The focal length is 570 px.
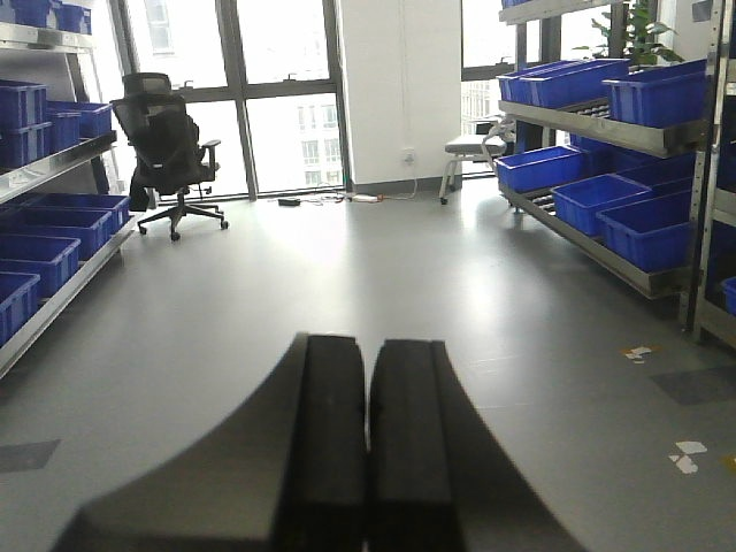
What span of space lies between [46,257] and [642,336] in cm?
247.9

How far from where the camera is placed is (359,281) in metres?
2.869

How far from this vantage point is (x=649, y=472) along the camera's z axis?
145.6 cm

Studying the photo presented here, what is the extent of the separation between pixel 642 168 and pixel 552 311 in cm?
103.3

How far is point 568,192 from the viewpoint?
2875 mm

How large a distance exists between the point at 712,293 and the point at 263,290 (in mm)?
1904

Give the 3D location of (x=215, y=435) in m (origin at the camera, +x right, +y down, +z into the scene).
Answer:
(-0.019, 0.025, 0.078)

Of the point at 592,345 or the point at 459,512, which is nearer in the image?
the point at 459,512

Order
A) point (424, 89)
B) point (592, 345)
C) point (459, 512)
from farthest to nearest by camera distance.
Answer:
point (424, 89) > point (592, 345) > point (459, 512)

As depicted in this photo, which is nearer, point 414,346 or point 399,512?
point 399,512

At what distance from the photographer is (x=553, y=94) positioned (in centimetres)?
287.7

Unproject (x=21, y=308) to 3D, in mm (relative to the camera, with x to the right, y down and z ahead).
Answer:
(-1180, 207, 2033)

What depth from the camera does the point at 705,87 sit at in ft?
6.089

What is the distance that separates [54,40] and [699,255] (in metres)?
2.916

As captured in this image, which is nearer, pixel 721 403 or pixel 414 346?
pixel 414 346

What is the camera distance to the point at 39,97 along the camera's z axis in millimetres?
2378

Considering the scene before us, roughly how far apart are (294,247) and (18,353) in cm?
172.5

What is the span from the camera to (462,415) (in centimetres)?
8.8

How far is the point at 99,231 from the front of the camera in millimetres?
2905

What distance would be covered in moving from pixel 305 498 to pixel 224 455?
12mm

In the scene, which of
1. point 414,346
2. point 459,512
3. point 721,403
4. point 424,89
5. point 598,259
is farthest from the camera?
point 424,89

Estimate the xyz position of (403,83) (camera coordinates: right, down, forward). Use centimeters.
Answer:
(37.5, -129.2, 440.1)

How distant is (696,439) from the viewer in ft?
5.087
